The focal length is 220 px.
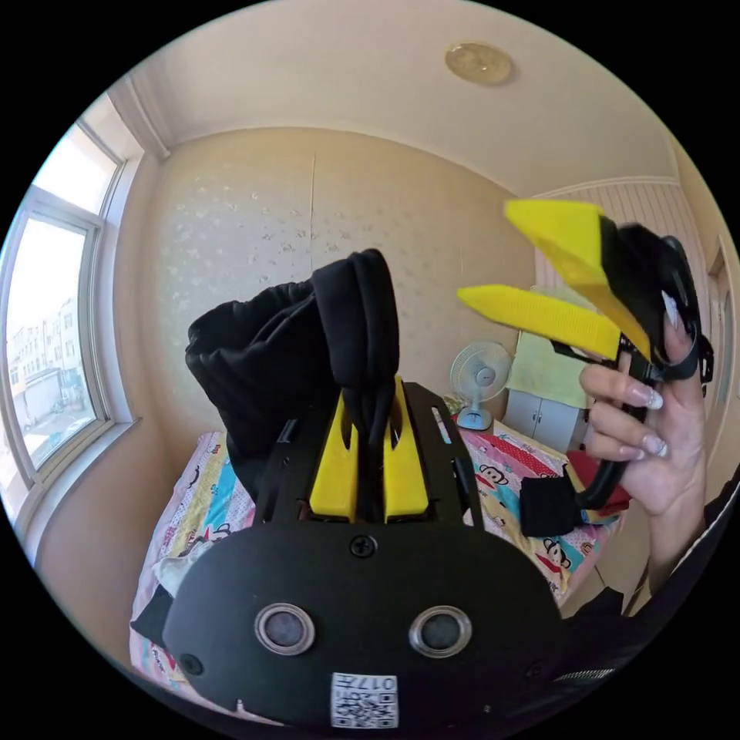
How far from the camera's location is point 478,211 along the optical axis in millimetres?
1578

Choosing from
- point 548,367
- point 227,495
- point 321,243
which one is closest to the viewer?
point 227,495

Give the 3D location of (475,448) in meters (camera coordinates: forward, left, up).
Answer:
(1.383, -0.727, -0.490)

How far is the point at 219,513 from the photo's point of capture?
86.1cm

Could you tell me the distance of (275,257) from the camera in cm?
134.0

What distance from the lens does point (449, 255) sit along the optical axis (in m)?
1.676

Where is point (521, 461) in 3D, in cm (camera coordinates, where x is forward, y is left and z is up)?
(116.4, -97.3, -54.1)

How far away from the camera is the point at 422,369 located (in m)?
1.978

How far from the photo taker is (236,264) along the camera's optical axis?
50.09 inches

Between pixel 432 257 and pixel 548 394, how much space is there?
1888mm

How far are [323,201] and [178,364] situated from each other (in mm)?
1701

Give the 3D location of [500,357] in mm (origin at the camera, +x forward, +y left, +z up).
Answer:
(1532, -1007, 165)

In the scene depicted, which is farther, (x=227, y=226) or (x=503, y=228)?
(x=503, y=228)

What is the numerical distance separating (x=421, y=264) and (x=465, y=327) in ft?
2.431

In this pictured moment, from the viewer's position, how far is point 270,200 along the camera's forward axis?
3.790ft

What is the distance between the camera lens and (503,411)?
2400mm

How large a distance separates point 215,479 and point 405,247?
2.183 metres

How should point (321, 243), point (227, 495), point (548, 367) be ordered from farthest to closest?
point (548, 367) > point (321, 243) > point (227, 495)

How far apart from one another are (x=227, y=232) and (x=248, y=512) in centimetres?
183.0

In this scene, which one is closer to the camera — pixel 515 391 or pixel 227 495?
pixel 227 495

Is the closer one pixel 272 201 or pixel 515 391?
pixel 272 201

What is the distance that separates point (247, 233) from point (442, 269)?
5.218ft

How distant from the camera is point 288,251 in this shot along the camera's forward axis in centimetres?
134.9
